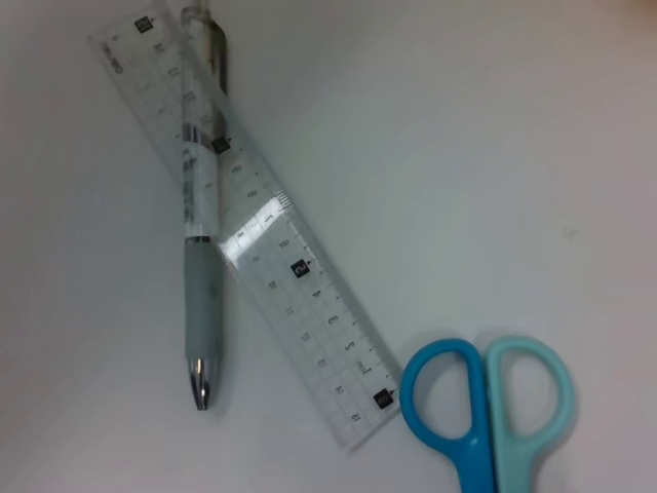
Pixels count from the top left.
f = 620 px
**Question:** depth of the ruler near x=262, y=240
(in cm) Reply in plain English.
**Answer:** Roughly 20.9 centimetres.

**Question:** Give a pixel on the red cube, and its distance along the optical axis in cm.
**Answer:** I can't spot any red cube.

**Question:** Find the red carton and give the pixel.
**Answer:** This photo doesn't show any red carton.

